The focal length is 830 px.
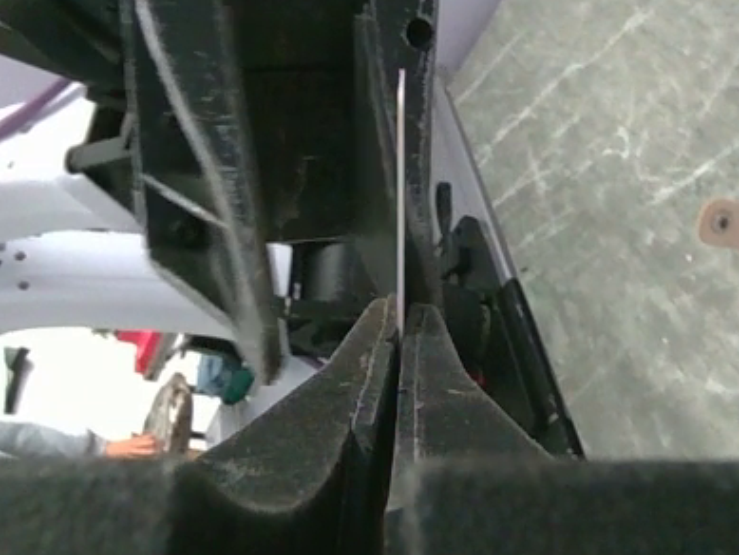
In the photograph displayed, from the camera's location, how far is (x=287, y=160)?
0.232m

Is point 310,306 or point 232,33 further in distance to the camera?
point 310,306

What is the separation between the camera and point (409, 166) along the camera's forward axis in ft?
0.609

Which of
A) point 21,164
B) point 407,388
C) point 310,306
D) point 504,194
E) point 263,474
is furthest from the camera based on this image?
point 504,194

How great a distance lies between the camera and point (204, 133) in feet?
0.599

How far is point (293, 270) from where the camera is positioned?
0.507 metres

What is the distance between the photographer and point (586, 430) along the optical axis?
0.463m

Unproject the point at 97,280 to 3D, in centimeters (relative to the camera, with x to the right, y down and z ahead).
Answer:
(-15.2, 0.1, 47.8)

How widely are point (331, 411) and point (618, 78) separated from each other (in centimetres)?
46.8

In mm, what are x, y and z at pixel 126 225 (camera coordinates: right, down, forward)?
(-110, -25, 387)

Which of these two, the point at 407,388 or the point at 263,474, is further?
the point at 407,388

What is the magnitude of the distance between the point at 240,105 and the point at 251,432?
0.370 ft

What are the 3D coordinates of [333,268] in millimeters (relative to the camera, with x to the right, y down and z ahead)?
(-20, -6, 496)

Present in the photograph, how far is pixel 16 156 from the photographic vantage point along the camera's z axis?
37.8 cm

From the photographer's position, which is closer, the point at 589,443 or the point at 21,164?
the point at 21,164

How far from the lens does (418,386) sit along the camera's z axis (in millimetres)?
100

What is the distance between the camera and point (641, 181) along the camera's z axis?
466mm

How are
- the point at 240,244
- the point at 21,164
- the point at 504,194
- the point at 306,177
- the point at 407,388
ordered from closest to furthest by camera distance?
the point at 407,388
the point at 240,244
the point at 306,177
the point at 21,164
the point at 504,194

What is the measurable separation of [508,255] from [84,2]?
1.212 feet

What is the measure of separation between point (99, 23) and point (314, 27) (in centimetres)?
10.2

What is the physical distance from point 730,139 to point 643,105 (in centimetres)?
8.2

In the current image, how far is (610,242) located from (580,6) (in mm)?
196

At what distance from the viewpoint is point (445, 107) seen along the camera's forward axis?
74.0 cm
